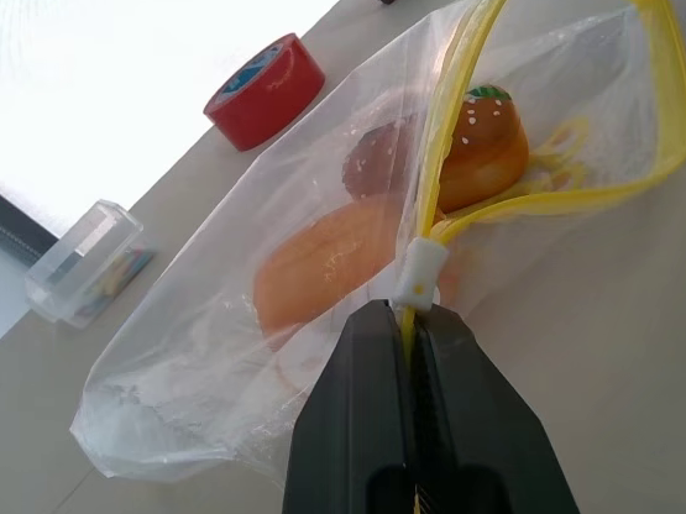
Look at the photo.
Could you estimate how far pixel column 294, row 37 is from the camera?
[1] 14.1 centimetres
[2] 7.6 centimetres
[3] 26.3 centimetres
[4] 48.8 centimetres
[4]
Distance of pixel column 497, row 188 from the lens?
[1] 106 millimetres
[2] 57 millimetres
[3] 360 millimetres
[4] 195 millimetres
[4]
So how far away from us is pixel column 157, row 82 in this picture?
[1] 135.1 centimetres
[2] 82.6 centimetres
[2]
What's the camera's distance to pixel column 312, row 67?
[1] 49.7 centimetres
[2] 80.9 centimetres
[1]
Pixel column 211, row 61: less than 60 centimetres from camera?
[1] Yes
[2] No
[2]
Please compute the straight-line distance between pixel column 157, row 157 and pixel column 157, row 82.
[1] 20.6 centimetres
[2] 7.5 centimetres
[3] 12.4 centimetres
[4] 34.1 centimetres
[3]
